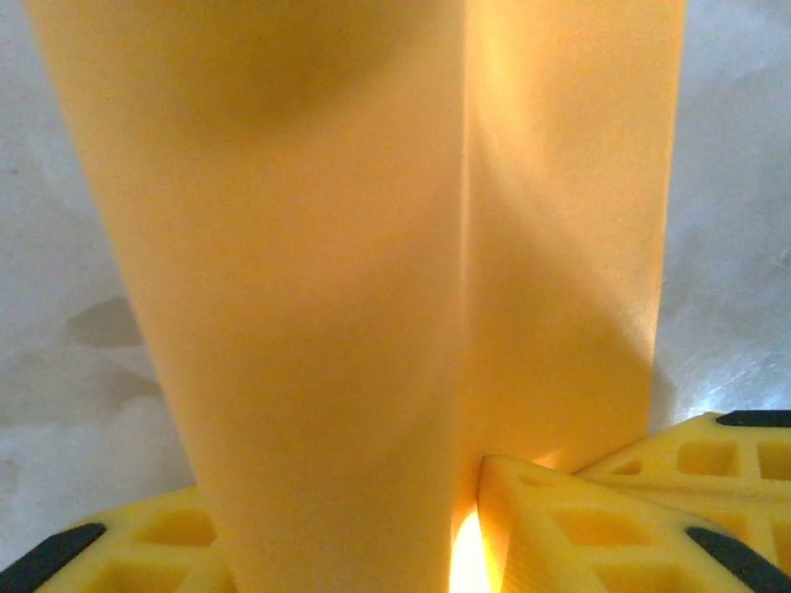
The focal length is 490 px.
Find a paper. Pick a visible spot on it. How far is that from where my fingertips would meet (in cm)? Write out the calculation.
Where the fingertips would meet: pixel (391, 478), depth ≈ 9.4 cm
Paper: pixel (335, 247), depth ≈ 6.2 cm
Ahead = object depth - fingertip depth = 6.2 - 9.4 = -3.2 cm
Right of the fingertips ≈ -0.7 cm
Down from the fingertips ≈ -4.1 cm
Total distance = sqrt(ahead^2 + right^2 + down^2) = sqrt((-3.2)^2 + (-0.7)^2 + (-4.1)^2) = 5.2 cm
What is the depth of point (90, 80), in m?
0.053
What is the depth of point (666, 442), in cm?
10.0
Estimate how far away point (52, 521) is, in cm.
7.7
